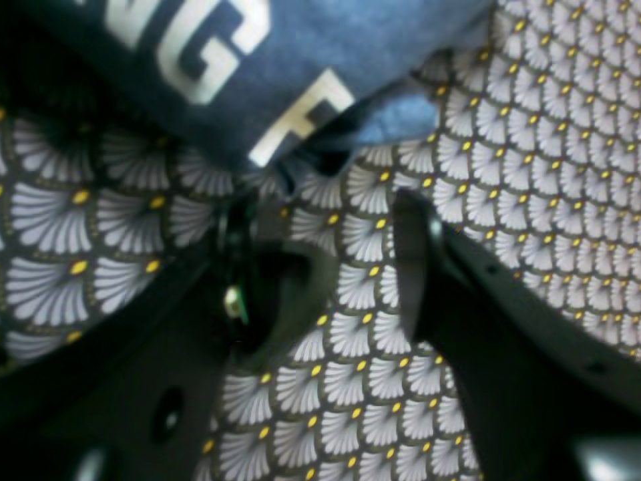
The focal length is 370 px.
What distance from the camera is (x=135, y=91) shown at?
0.382ft

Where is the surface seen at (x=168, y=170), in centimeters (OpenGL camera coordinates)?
(-6.7, 3.1, -16.5)

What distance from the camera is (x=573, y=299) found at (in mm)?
271

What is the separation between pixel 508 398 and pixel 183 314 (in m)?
0.064

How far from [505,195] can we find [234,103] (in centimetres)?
19.8

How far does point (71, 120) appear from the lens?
151mm

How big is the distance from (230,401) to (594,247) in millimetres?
287

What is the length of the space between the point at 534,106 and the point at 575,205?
82 mm

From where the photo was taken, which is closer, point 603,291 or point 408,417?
point 408,417

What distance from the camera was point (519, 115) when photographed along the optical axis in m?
0.238

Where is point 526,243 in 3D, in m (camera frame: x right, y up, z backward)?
(0.144, -0.002, -0.248)

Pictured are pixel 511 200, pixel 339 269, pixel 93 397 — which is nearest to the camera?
pixel 93 397

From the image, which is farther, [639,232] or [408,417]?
[639,232]

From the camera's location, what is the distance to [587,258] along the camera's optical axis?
0.898 feet

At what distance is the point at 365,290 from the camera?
8.08 inches

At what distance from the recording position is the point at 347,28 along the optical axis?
0.105 meters

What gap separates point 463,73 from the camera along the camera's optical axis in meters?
0.218

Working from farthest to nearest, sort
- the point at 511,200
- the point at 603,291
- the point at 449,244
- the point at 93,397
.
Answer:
the point at 603,291 → the point at 511,200 → the point at 449,244 → the point at 93,397

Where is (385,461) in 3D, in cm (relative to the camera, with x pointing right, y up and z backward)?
(4.0, -13.4, -21.9)

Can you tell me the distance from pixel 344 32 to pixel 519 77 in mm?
187

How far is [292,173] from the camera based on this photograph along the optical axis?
0.608 ft

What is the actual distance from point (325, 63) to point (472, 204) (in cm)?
15.7

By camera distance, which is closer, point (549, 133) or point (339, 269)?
point (339, 269)
